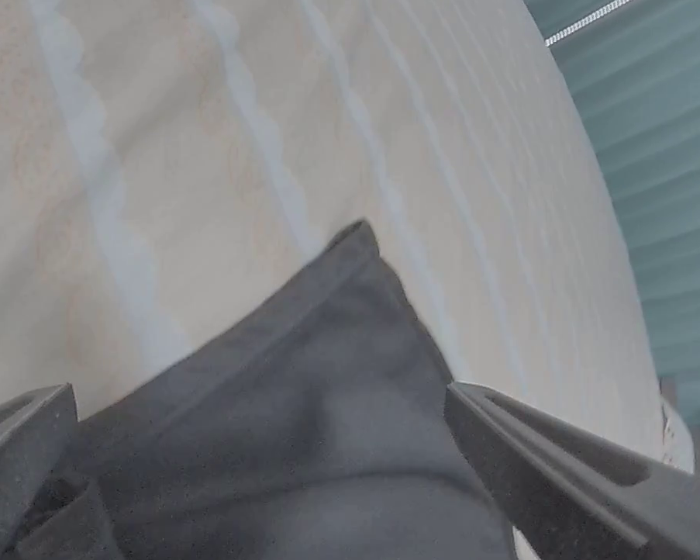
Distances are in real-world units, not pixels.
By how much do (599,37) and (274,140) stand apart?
59.26 inches

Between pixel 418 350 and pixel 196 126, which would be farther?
pixel 418 350

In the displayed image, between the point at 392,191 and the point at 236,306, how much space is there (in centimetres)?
12.3

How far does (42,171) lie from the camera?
0.318ft

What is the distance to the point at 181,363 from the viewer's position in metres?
0.12

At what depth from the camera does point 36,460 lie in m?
0.07

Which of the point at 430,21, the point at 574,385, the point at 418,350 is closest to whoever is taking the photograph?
the point at 418,350

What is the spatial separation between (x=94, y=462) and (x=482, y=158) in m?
0.35

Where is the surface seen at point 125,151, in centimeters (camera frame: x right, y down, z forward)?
(-7.6, -4.3, 11.9)

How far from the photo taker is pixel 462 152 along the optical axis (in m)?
0.31

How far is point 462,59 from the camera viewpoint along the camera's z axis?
0.38 meters

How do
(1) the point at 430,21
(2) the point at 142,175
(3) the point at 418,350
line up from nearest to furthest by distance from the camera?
(2) the point at 142,175
(3) the point at 418,350
(1) the point at 430,21

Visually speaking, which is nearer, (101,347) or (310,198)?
(101,347)

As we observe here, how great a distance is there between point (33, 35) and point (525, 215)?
413 millimetres

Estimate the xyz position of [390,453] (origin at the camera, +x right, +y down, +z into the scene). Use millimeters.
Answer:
(20, 79, 185)

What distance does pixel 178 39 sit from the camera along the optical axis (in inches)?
5.45

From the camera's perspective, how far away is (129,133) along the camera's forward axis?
120mm

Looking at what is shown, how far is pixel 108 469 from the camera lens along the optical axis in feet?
0.33

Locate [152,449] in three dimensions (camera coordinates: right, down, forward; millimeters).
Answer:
(-57, 54, 111)

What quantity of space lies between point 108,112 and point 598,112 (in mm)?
1566

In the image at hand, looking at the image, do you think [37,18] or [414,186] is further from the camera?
[414,186]

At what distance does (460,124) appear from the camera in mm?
325

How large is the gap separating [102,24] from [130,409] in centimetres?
14.1
